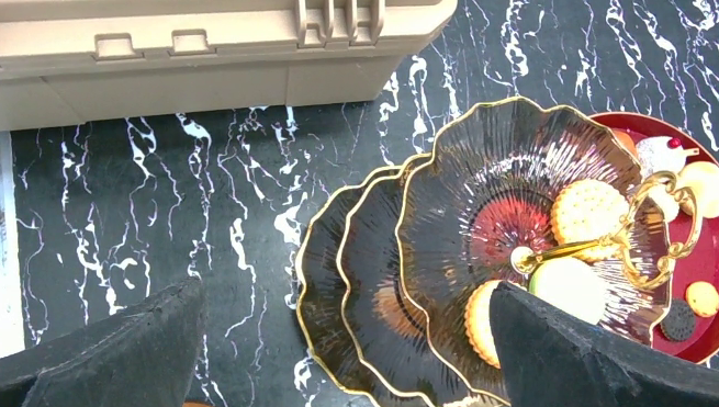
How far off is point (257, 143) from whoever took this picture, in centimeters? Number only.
50.9
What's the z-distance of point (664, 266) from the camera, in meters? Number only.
0.262
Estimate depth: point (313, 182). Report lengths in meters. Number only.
0.511
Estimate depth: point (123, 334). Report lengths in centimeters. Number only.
9.4
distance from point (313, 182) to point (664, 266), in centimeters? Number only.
33.6
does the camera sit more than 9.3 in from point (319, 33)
Yes
